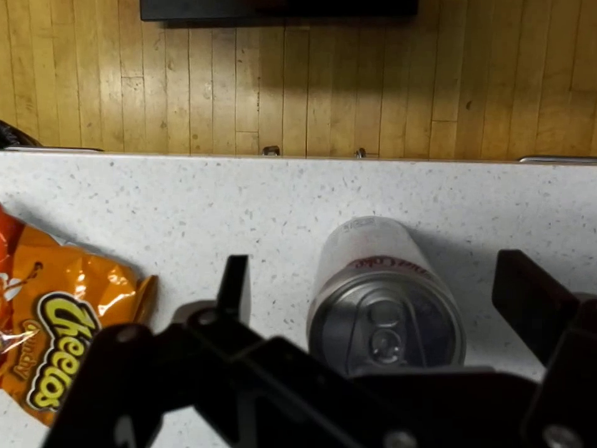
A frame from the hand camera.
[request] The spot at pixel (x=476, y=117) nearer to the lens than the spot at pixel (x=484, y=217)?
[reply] no
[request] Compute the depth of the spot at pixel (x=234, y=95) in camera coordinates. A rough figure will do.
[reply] 1.14 m
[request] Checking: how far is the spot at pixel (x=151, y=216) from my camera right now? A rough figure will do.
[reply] 0.27 m
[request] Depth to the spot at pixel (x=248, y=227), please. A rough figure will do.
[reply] 0.27 m
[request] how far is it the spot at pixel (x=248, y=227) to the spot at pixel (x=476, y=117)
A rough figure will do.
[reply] 0.97 m
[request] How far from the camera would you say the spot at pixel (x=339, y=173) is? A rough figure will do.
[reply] 0.26 m
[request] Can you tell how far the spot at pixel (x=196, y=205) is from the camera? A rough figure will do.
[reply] 0.27 m
